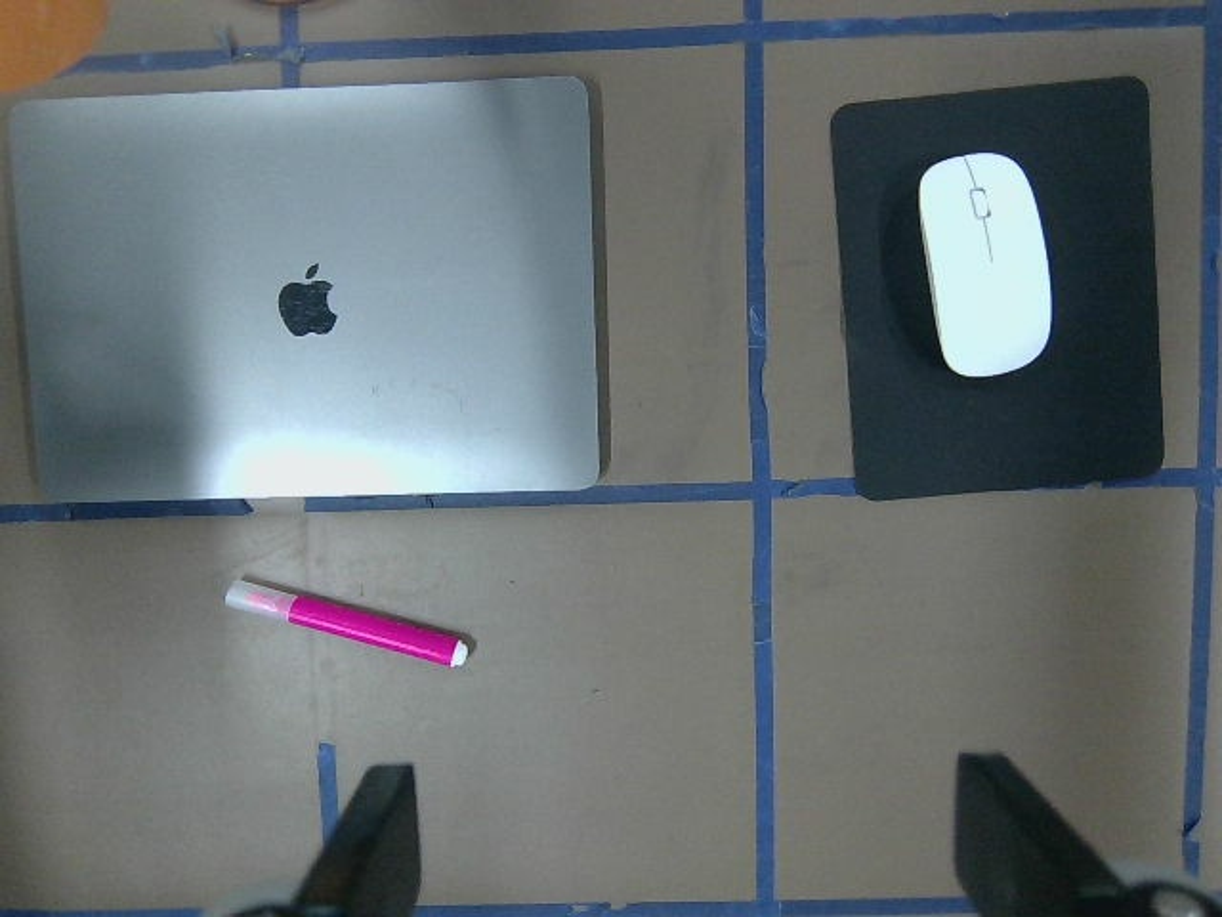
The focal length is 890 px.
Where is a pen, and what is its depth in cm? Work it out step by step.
Pixel: (312, 612)
Opposite edges: (227, 590), (467, 655)
Size in pixels = √((467 − 227)² + (655 − 590)²) = 249 px
True size ≈ 13.7 cm
Distance = focal length × true size ÷ size in pixels = 890 × 13.7 ÷ 249 = 49.0 cm
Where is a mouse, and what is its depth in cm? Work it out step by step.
Pixel: (982, 228)
Opposite edges: (970, 153), (1004, 374)
Size in pixels = √((1004 − 970)² + (374 − 153)²) = 224 px
True size ≈ 11.3 cm
Distance = focal length × true size ÷ size in pixels = 890 × 11.3 ÷ 224 = 44.9 cm
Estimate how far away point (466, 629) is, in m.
0.494
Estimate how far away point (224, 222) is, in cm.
46.9
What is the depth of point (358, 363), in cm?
47.5
